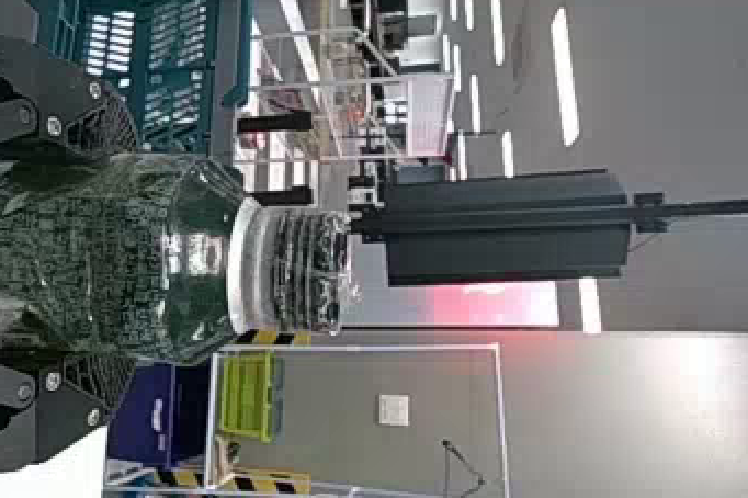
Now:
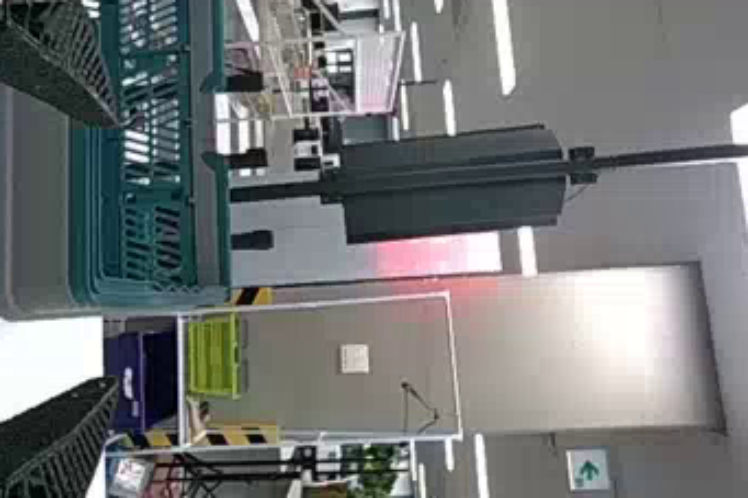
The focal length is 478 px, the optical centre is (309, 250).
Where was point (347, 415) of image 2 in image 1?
[383, 472]
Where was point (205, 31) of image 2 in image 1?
[231, 48]
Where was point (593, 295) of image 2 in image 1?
[665, 359]
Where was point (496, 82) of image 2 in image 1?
[558, 132]
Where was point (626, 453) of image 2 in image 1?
out of view
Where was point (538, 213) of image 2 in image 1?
[600, 263]
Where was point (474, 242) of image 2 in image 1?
[532, 293]
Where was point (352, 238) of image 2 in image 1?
[394, 279]
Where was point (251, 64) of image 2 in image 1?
[301, 105]
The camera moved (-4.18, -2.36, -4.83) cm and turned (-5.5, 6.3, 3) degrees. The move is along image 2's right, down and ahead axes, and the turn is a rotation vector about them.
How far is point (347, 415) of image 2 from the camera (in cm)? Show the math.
In image 1: (383, 472)
Lens distortion: small
Corrected for the turn = (383, 472) rotated by (5.5, -6.3, -3) degrees = (338, 414)
Shift in x = 338 - 347 = -9 px, too small to triangulate
Depth ≈ 214.7 cm
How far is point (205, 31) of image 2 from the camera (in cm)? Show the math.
In image 1: (231, 48)
Lens distortion: small
Corrected for the turn = (231, 48) rotated by (5.5, -6.3, -3) degrees = (158, -9)
Shift in x = 158 - 205 = -47 px
Pixels from centre = 158 - 309 = -151 px
Depth = (focal length * move right - pixels from centre * move ahead) / shift = (478 * (-4.18) - (-151) * (-4.83)) / (-47) = (-1998.04 - 729.33) / (-47) = -2727.37 / (-47) = 58.0 cm
